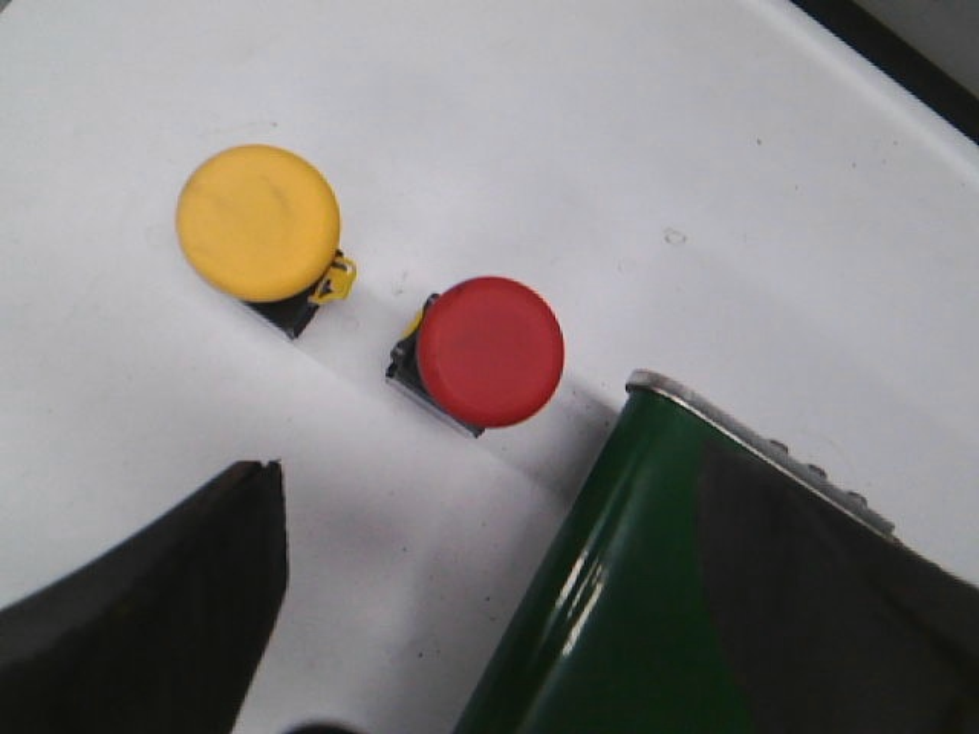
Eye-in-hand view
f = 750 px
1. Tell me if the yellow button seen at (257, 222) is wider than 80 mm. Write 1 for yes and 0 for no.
0
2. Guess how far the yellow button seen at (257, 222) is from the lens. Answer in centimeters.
About 18.5 cm.
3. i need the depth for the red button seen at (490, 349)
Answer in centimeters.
About 19.3 cm.
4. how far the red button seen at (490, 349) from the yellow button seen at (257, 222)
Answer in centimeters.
About 6.6 cm.
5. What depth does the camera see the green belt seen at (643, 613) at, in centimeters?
About 19.6 cm.
